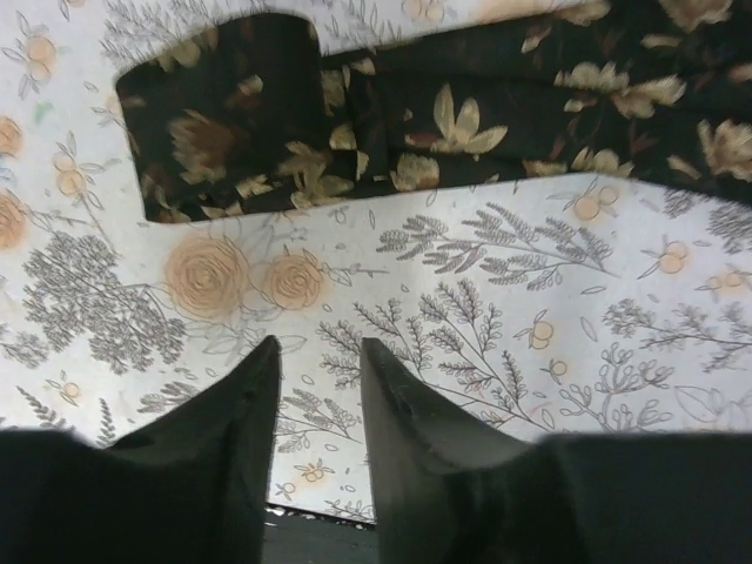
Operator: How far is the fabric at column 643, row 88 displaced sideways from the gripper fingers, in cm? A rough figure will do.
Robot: 14 cm right.
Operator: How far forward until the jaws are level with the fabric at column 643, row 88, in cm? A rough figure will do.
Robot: Around 12 cm.
